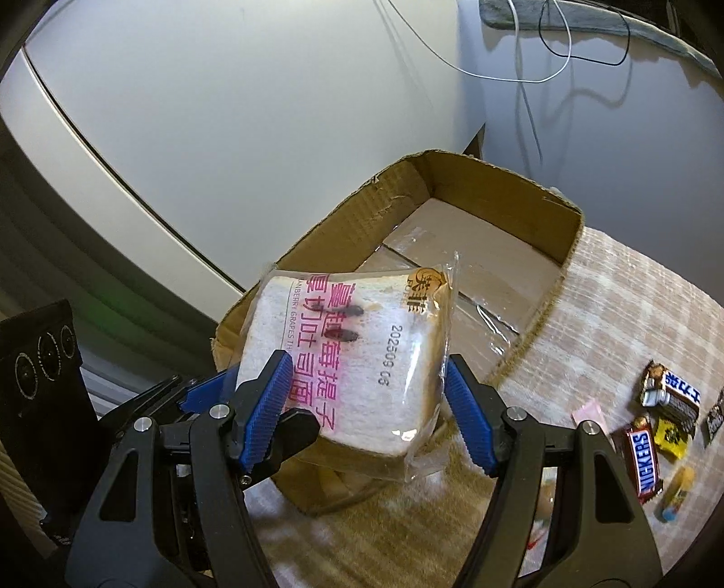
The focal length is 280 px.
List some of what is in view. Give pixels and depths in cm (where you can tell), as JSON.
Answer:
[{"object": "yellow candy", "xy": [672, 437]}, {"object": "open cardboard box", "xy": [502, 199], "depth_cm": 19.8}]

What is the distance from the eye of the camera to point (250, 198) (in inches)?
9.62

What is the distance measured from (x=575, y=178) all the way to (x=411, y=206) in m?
0.508

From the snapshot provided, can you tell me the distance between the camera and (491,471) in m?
0.057

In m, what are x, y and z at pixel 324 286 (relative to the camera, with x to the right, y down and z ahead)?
(-0.018, 0.000, 0.133)

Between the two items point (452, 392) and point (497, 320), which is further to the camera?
point (497, 320)

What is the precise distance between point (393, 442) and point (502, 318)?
0.127m

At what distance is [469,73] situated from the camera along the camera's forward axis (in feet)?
1.265

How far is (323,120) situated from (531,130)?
48.6 centimetres

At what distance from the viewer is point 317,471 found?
171 millimetres

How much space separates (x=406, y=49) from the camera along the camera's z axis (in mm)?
279

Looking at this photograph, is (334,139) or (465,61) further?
(465,61)

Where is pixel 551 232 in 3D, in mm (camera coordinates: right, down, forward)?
(142, -40, 171)

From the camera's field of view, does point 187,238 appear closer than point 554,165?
Yes

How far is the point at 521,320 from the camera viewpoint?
0.558 feet

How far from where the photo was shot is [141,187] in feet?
0.512

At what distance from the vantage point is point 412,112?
1.132ft

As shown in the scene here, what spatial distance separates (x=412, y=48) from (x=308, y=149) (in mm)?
234
